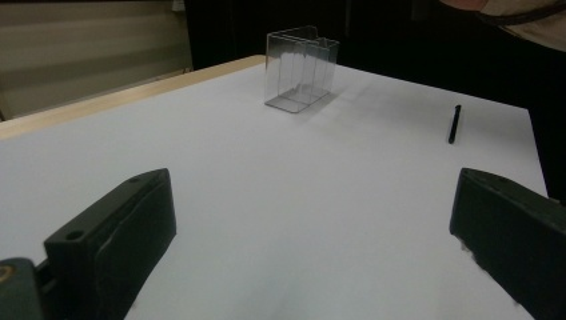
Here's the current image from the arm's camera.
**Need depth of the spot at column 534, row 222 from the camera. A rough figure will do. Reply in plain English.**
From the lens, the spot at column 534, row 222 is about 7 centimeters away.

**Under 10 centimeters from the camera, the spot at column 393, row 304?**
No

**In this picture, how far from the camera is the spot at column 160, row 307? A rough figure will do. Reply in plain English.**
The range from the camera to the spot at column 160, row 307 is 17 centimeters.

